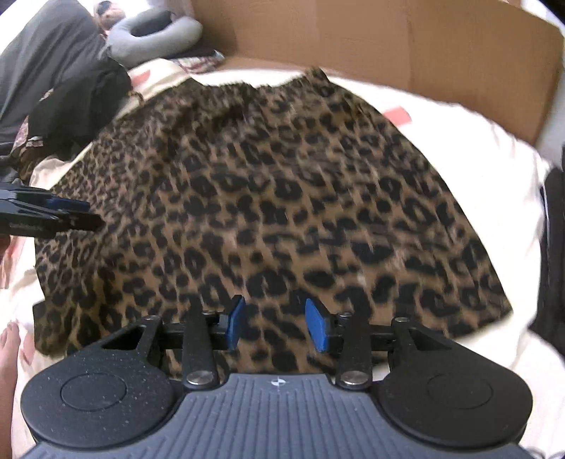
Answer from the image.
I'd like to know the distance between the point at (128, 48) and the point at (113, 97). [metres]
0.205 metres
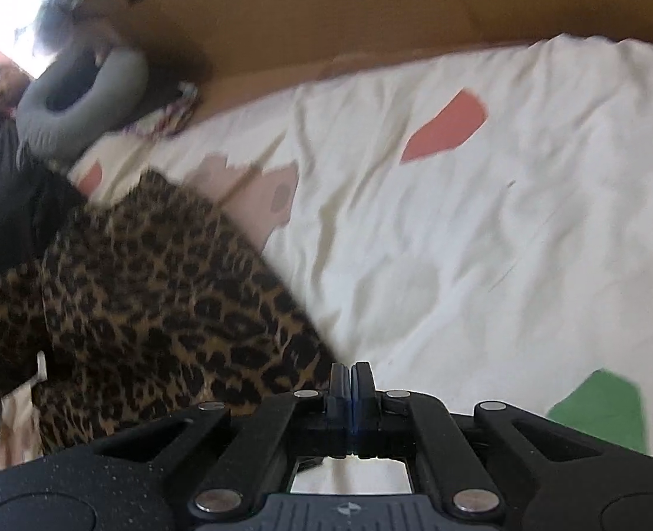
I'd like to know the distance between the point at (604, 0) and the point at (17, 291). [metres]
0.626 metres
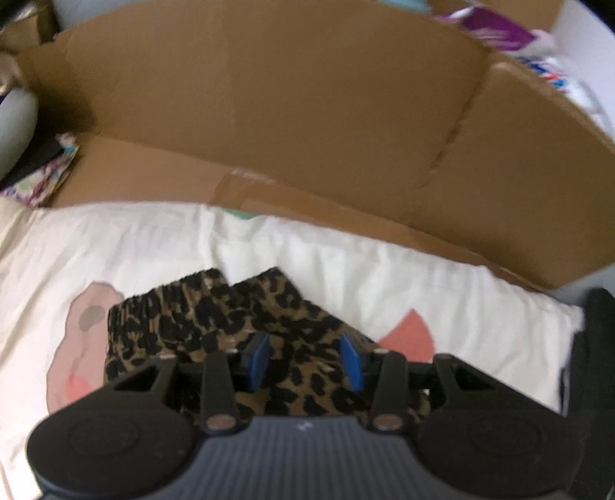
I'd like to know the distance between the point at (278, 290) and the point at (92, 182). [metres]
0.340 metres
